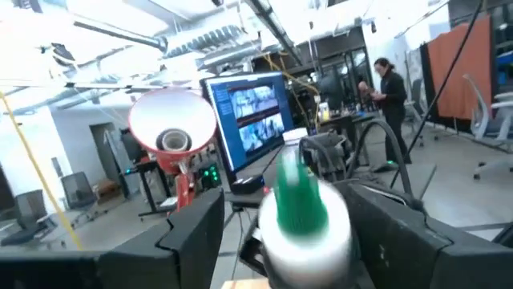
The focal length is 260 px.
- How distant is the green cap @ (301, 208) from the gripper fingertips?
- 19 millimetres
